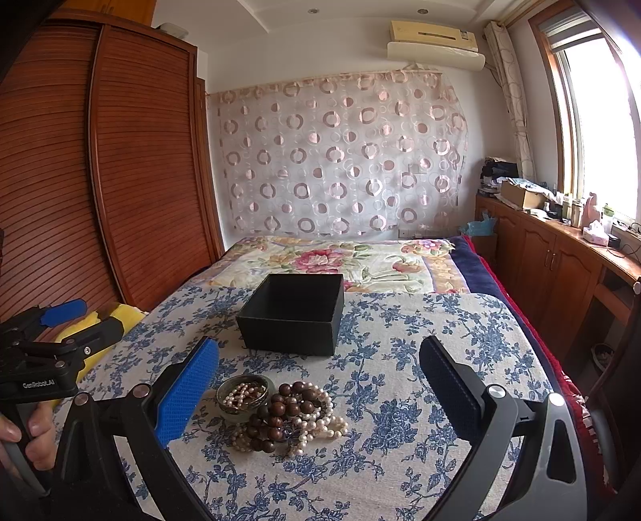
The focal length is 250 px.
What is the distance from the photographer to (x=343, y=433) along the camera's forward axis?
202mm

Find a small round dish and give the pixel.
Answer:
(242,397)

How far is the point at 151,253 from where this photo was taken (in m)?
0.948

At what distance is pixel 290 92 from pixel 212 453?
2375 millimetres

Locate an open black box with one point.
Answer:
(295, 315)

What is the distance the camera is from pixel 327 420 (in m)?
0.207

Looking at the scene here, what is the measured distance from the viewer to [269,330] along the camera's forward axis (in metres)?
0.305

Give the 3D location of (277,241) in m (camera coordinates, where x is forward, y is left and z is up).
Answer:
(1.574, 0.268, 0.184)

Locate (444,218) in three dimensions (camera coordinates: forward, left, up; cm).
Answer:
(198.1, -112.7, 46.8)

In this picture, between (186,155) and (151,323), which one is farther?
(186,155)

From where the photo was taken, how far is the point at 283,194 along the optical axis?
7.167 ft

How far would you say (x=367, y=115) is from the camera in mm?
1764

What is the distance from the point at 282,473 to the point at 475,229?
6.224ft

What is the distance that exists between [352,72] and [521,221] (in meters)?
1.791

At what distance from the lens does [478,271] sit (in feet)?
3.346

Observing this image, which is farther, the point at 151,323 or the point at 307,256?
the point at 307,256

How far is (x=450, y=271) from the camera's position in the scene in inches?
42.29

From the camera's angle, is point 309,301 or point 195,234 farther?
point 195,234

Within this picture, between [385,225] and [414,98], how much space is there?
1.204m
